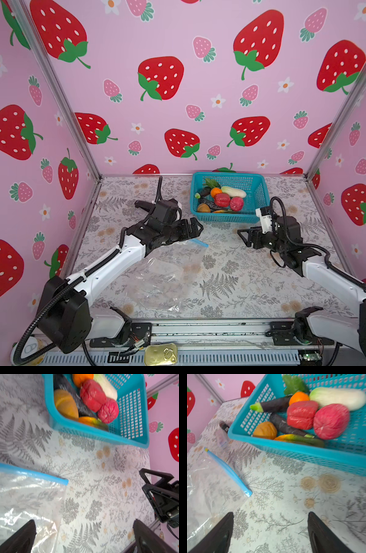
| the red lumps near <330, 420> relative offset (hand frame) (centimeters; positive means right and down and forward) | [11.9, -6.6, 14.4] |
| lateral move to align with the white radish near <338, 397> (centimeters; positive means right) | 15.8 |
| the zipper near <229, 472> sideways distance from gripper (centimeters; positive means right) | -12.3 |
